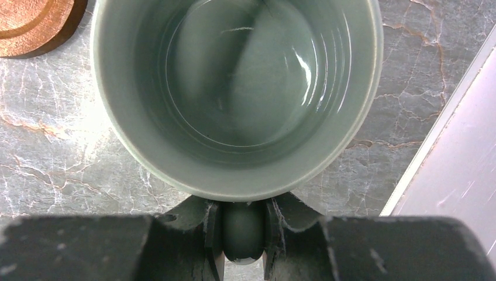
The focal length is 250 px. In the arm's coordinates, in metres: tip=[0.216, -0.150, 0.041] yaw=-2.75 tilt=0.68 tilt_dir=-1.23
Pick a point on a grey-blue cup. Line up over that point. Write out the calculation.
Grey-blue cup: at (236, 80)
Spot straight below the gripper: (244, 169)
Gap right in the picture ≈ -0.003 m
Gap up in the picture ≈ 0.052 m
Picture right, in the arm's axes = (cos(yaw), sin(yaw)) = (cos(-2.75), sin(-2.75)) = (-0.924, -0.382)
Picture up, in the arm's axes = (-sin(yaw), cos(yaw)) = (0.382, -0.924)
Move = gap right × picture right + gap up × picture up = -0.003 × (-0.924, -0.382) + 0.052 × (0.382, -0.924) = (0.023, -0.047) m
Goal = tip + move = (0.216, -0.150) + (0.023, -0.047) = (0.239, -0.197) m
Distance to move = √(0.023² + (-0.047)²) = 0.052 m
Lined up already (within 0.02 m)? 0.052 ≥ 0.02, so no
